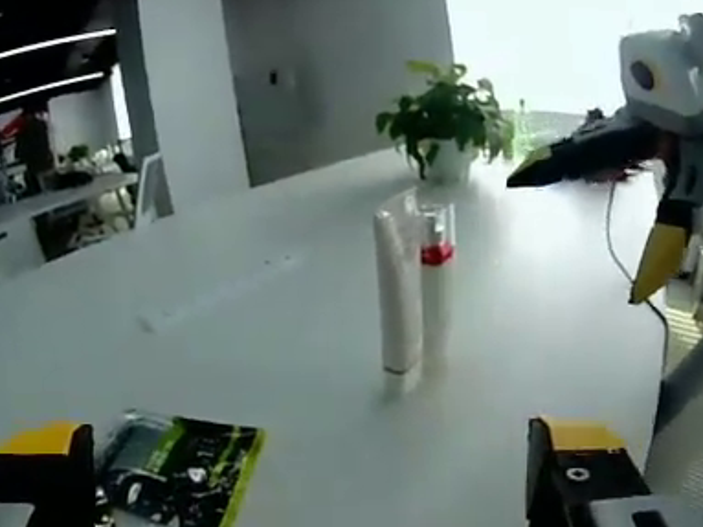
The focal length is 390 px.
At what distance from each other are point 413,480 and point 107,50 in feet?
19.197

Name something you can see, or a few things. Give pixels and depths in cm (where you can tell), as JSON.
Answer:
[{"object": "white table", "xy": [265, 267], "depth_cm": 66.4}, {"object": "potted plant", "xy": [448, 120], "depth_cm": 96.0}, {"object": "white tube", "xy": [397, 294], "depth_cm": 30.6}, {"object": "red band", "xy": [437, 254]}]

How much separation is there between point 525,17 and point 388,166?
156.9 centimetres

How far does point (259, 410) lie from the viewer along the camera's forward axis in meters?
0.351

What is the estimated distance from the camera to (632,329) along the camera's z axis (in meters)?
0.384

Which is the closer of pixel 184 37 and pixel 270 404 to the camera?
pixel 270 404

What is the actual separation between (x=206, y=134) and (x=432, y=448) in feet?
9.510

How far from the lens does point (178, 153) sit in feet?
8.420

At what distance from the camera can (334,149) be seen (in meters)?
3.152

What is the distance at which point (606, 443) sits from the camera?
0.274 feet

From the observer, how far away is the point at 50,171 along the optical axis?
279.4cm

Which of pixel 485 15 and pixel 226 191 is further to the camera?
pixel 226 191

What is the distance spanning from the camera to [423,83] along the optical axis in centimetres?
248.0

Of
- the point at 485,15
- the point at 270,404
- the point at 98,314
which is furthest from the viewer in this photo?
the point at 485,15

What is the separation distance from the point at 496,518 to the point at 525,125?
1.582 metres

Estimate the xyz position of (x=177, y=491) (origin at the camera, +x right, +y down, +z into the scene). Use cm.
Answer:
(-13.6, 18.9, 25.5)

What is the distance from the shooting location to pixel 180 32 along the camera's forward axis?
2309mm

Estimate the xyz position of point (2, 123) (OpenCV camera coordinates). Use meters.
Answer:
(-4.488, -1.798, 3.280)
